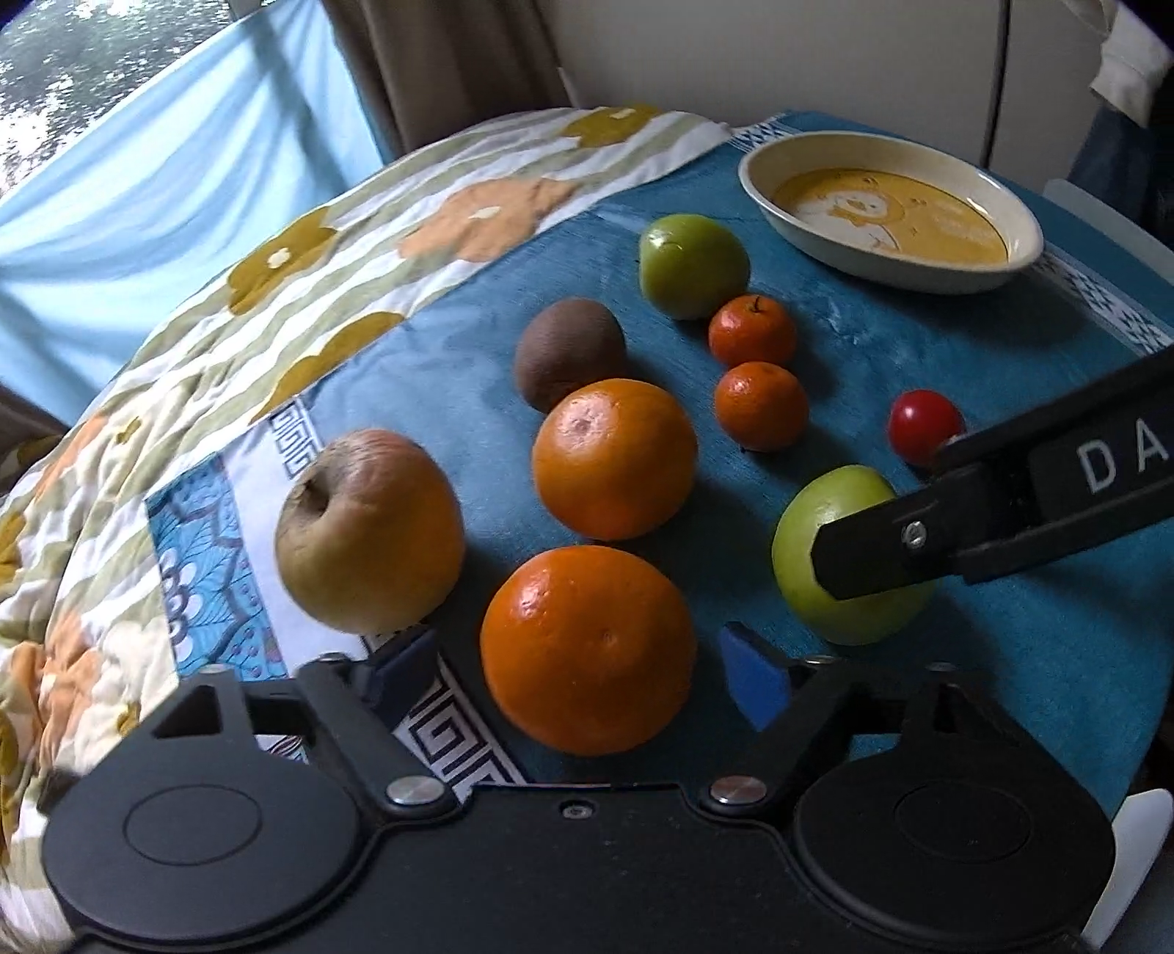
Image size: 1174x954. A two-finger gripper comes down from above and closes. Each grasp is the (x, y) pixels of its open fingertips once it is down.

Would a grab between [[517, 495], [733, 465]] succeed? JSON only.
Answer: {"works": true}

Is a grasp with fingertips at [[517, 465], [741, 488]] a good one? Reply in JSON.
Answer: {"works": true}

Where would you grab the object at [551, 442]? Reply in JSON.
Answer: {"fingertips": [[521, 511], [726, 451]]}

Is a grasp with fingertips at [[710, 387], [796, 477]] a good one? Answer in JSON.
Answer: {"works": true}

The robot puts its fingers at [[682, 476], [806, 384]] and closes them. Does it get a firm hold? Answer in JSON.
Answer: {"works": false, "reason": "blocked"}

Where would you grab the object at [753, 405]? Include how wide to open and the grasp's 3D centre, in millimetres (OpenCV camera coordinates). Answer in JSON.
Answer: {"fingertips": [[697, 409], [815, 456]], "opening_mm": 53, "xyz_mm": [71, -31, 211]}

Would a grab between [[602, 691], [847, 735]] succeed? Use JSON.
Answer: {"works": false, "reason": "finger_hits_object"}

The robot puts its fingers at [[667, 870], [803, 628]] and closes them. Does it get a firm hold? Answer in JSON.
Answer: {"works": false, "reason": "misses"}

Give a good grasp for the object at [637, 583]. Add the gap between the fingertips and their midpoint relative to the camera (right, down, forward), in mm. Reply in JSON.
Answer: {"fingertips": [[487, 738], [704, 576]], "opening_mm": 83, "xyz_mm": [6, 45, 160]}

